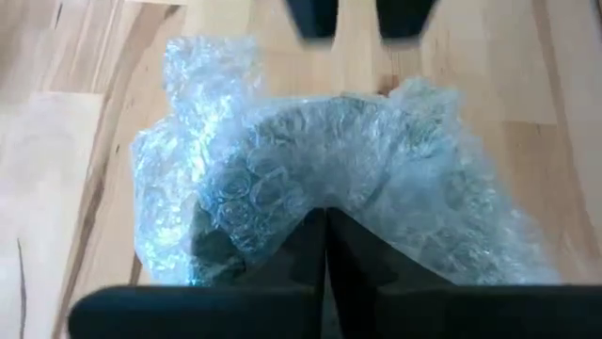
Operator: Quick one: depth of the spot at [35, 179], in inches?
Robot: 6.8 in.
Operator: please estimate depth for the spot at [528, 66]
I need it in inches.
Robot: 8.2 in.
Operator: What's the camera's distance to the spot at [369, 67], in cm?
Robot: 19.1 cm.
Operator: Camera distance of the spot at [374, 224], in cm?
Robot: 11.7 cm.
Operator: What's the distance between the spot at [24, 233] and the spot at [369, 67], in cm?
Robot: 21.8 cm.
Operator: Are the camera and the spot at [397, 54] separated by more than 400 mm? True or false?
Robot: False.
